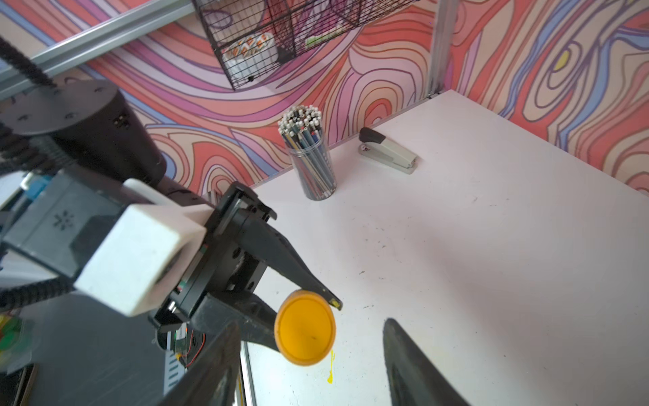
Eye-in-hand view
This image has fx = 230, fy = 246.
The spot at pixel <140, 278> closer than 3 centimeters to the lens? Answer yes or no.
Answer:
no
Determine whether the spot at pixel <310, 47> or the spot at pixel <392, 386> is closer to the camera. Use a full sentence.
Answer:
Of the spot at pixel <310, 47> and the spot at pixel <392, 386>, nearest the camera position is the spot at pixel <392, 386>.
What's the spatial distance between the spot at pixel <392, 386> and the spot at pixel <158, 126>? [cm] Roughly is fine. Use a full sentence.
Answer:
From the spot at pixel <392, 386> to the spot at pixel <158, 126> it is 62 centimeters.
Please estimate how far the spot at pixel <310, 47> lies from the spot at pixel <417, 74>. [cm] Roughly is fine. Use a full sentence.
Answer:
The estimated distance from the spot at pixel <417, 74> to the spot at pixel <310, 47> is 42 centimeters.
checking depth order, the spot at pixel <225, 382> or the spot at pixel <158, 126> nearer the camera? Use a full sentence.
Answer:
Of the spot at pixel <158, 126> and the spot at pixel <225, 382>, the one nearer the lens is the spot at pixel <225, 382>.
